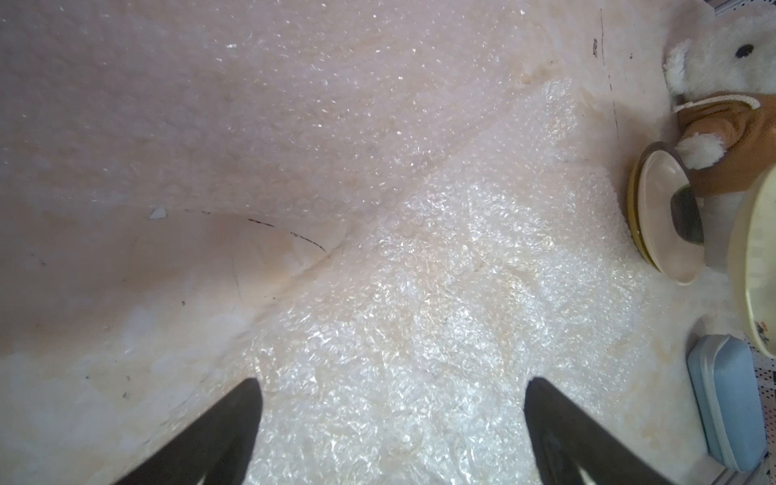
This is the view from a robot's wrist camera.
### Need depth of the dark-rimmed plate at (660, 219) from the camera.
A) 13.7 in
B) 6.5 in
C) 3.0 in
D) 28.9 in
A)

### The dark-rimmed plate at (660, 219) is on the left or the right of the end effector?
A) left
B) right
B)

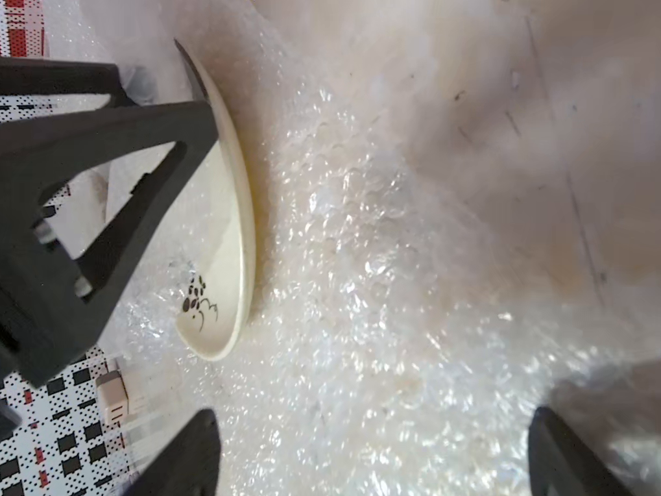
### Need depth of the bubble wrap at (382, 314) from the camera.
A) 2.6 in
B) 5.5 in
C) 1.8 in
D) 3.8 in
B)

